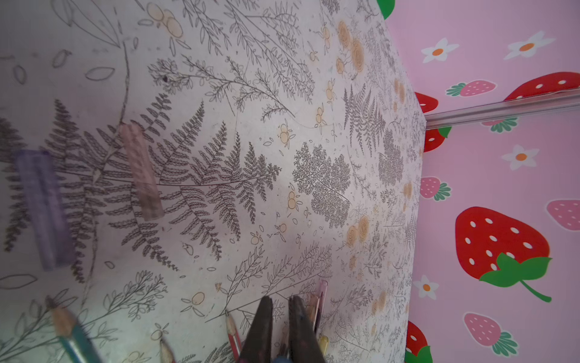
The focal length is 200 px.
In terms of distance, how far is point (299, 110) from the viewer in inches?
7.75

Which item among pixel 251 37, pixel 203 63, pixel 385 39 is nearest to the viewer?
pixel 203 63

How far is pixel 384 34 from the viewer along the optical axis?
34.1 cm

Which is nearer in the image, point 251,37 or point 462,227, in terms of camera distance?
point 251,37

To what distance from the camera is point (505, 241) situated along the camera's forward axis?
491mm

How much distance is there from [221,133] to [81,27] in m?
0.076

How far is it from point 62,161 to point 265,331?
0.356 feet

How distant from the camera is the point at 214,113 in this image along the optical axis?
0.136m

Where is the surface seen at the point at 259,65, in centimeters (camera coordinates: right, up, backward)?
(-1.8, 9.1, -16.1)

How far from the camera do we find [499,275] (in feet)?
1.599

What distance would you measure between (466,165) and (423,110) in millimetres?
186

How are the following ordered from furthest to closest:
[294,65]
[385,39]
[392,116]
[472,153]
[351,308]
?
[472,153] > [392,116] > [385,39] > [351,308] > [294,65]

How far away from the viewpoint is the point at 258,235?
0.166m

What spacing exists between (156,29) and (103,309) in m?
0.138

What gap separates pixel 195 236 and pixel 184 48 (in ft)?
0.353

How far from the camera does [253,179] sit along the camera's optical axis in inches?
6.32

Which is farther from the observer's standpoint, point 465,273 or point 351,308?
point 465,273

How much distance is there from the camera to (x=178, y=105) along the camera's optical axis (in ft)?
0.393

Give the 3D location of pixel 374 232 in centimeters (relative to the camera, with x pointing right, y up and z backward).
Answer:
(15.7, -7.1, -34.7)

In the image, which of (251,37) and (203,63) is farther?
(251,37)

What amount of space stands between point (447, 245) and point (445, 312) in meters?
0.164

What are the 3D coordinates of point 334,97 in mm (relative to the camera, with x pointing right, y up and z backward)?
(61, 100, -239)

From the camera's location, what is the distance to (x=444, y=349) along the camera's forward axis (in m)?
0.530
